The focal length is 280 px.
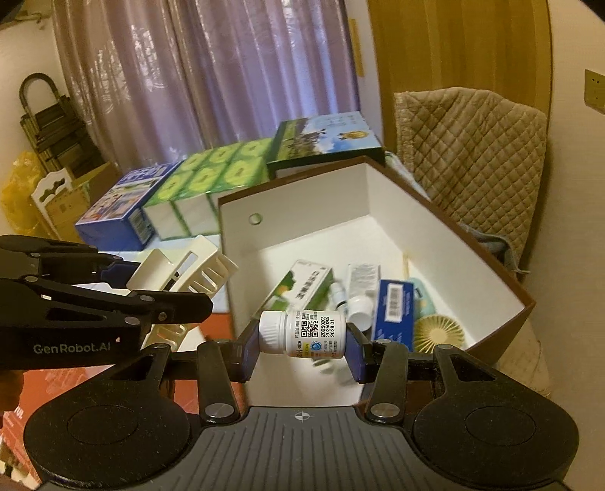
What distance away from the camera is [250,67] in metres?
1.176

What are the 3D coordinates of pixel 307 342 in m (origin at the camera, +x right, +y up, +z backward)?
(0.003, -0.037, -0.126)

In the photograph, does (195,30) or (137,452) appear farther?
(195,30)

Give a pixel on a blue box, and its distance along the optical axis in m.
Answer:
(113, 211), 0.540 m

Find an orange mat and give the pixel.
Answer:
[37,382]

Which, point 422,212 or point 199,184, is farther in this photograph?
point 199,184

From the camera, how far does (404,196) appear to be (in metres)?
0.351

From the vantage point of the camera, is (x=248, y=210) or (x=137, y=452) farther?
(x=248, y=210)

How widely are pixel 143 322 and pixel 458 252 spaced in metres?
0.291

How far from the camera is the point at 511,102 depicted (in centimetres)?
44.8

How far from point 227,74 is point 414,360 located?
1.562m

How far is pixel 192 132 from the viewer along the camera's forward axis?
145.3cm

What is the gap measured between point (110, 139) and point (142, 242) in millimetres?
1560

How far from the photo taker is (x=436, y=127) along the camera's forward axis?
52.9 cm

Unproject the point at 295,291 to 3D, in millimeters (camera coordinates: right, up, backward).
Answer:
(-8, -37, -355)

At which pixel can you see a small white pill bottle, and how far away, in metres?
(302,332), 0.126 metres

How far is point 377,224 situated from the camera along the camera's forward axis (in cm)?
47.2

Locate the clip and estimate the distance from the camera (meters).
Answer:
[185,264], 0.170 meters

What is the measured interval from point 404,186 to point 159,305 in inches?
12.92

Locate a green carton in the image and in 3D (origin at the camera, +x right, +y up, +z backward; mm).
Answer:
(302,280), at (1, -24, -367)

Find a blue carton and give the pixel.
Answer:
[393,306]

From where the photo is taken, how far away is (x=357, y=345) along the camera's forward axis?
0.107 m

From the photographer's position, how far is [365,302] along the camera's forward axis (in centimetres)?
30.1
